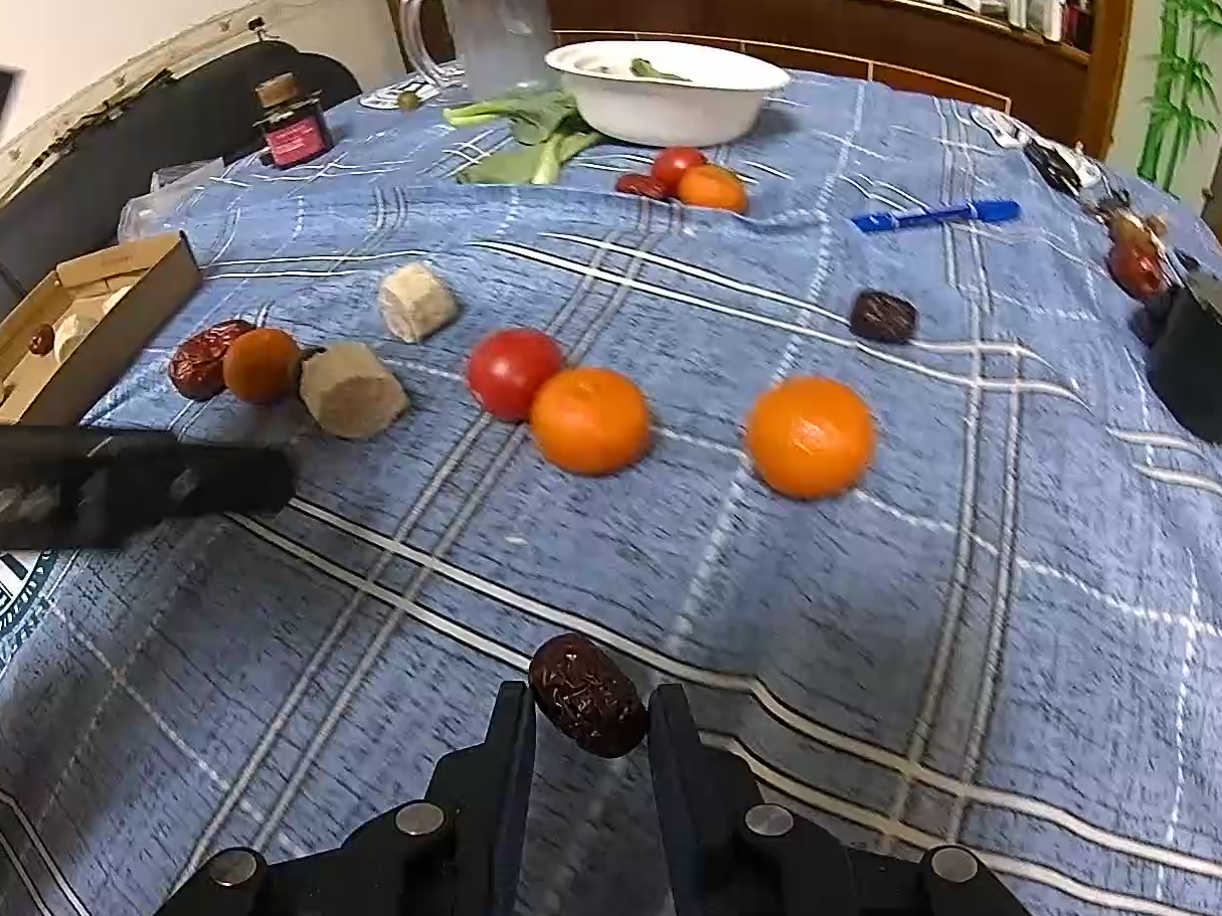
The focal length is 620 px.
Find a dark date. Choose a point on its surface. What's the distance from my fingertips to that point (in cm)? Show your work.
Where the fingertips would meet: at (589, 710), depth ≈ 12.9 cm
Dark date: at (579, 688), depth ≈ 11.6 cm
Ahead = object depth - fingertip depth = 11.6 - 12.9 = -1.3 cm
Right of the fingertips ≈ -0.2 cm
Down from the fingertips ≈ -0.8 cm
Distance = sqrt(ahead^2 + right^2 + down^2) = sqrt((-1.3)^2 + (-0.2)^2 + (-0.8)^2) = 1.5 cm
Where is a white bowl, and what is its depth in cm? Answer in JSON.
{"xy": [724, 94], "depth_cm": 27.0}
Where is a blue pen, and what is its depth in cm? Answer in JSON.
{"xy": [987, 211], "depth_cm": 25.1}
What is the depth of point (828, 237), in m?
0.233
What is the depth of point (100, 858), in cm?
12.5
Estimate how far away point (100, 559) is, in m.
0.193
